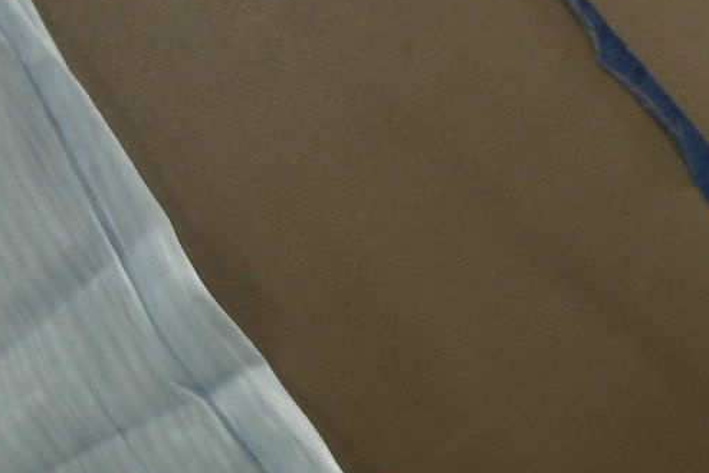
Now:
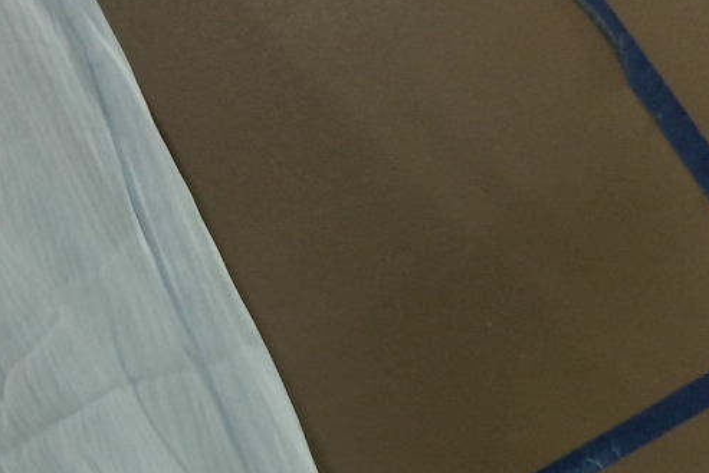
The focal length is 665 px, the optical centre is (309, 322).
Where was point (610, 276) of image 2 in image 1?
[692, 438]
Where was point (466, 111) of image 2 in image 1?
[487, 218]
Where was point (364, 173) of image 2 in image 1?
[355, 298]
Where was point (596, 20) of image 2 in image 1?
[646, 105]
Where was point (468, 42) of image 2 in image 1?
[484, 130]
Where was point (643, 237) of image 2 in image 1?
out of view
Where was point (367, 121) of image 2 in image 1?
[357, 230]
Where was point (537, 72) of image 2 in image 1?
[575, 169]
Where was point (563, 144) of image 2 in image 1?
[615, 261]
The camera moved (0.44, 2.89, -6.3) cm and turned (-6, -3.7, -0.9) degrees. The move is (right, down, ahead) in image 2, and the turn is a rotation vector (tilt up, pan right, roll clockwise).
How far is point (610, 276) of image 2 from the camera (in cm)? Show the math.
Same point in image 1: (692, 438)
Lens distortion: small
With the camera's turn undone = (692, 438) rotated by (6, 3.7, 0.9) degrees = (744, 377)
Shift in x = 744 − 610 = 134 px
Pixels from centre = 744 − 309 = 435 px
Depth = (focal length × move right − pixels from centre × move ahead) ÷ shift = (665 × 0.44 − 435 × (-6.3)) ÷ 134 = (292.6 − (-2740.5)) ÷ 134 = 3033.1 ÷ 134 = 22.6 cm
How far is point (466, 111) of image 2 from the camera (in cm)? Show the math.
Same point in image 1: (487, 218)
Lens distortion: small
With the camera's turn undone = (487, 218) rotated by (6, 3.7, 0.9) degrees = (541, 146)
Shift in x = 541 − 466 = 75 px
Pixels from centre = 541 − 309 = 232 px
Depth = (focal length × move right − pixels from centre × move ahead) ÷ shift = (665 × 0.44 − 232 × (-6.3)) ÷ 75 = (292.6 − (-1461.6)) ÷ 75 = 1754.2 ÷ 75 = 23.4 cm
